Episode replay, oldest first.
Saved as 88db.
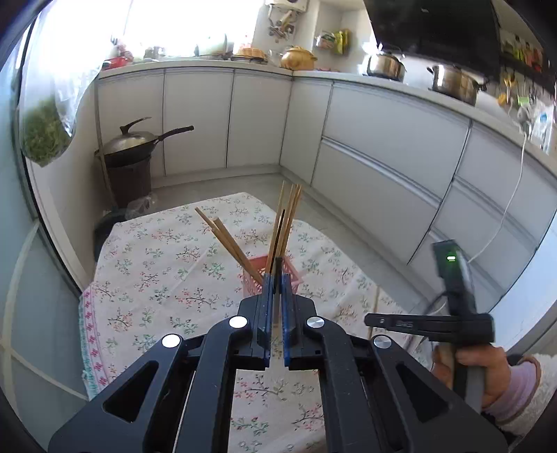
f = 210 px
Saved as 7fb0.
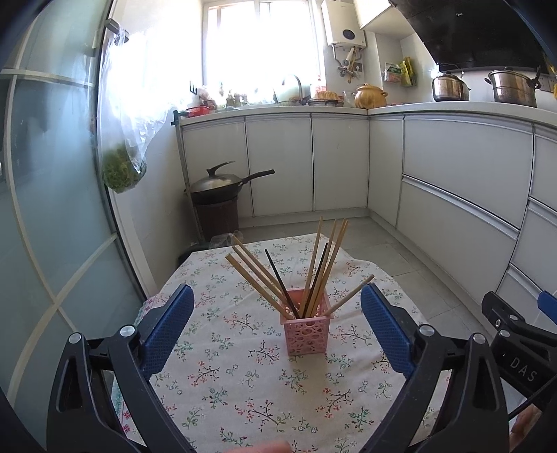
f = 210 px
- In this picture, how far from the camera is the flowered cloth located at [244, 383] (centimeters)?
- Depth: 27.6 cm.
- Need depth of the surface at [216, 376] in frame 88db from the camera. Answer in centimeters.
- Roughly 5.0 cm from the viewpoint.
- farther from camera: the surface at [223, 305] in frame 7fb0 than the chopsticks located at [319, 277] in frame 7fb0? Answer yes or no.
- Yes
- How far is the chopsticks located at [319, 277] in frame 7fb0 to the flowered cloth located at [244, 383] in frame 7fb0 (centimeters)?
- The distance is about 21.8 cm.
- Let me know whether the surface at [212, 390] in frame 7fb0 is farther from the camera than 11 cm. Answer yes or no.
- Yes
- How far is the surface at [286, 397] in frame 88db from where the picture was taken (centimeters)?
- 24.7 cm from the camera.
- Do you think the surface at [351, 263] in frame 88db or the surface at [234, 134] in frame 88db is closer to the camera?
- the surface at [351, 263] in frame 88db
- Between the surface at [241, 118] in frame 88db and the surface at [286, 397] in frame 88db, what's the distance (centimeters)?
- Somewhere around 134.1 cm.
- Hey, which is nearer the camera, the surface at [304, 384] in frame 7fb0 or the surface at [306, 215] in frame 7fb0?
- The surface at [304, 384] in frame 7fb0 is nearer.
